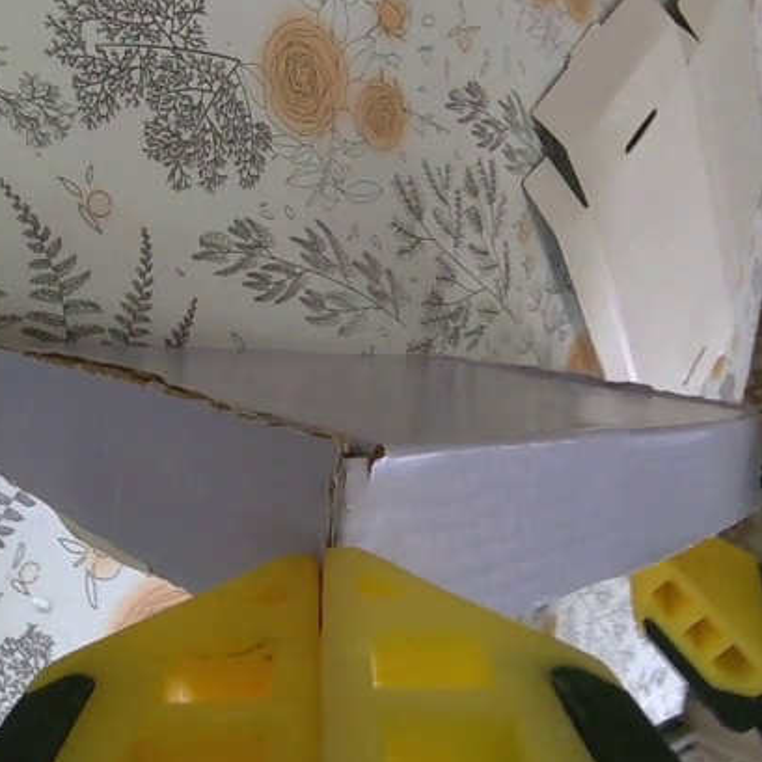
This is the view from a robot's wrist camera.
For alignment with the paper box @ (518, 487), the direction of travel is right.
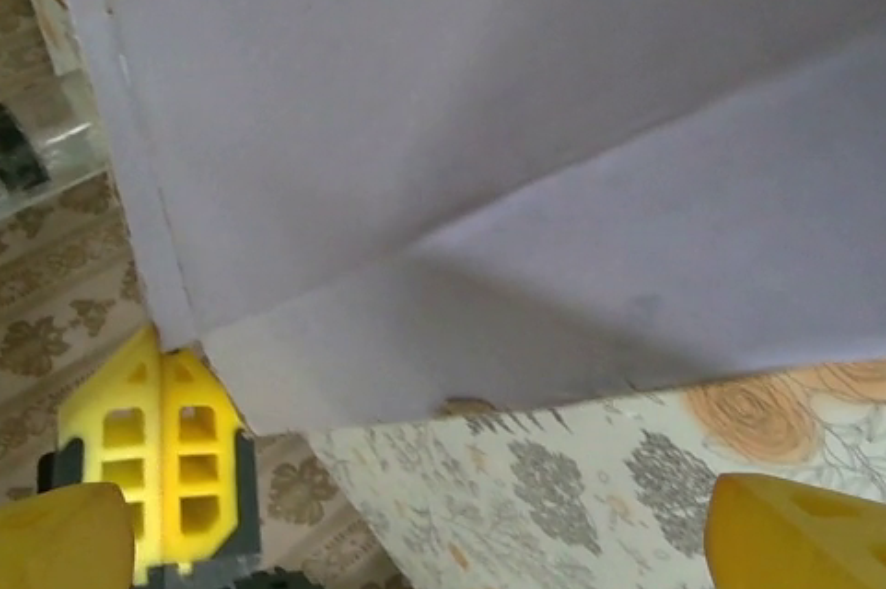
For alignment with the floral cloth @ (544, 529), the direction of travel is right.
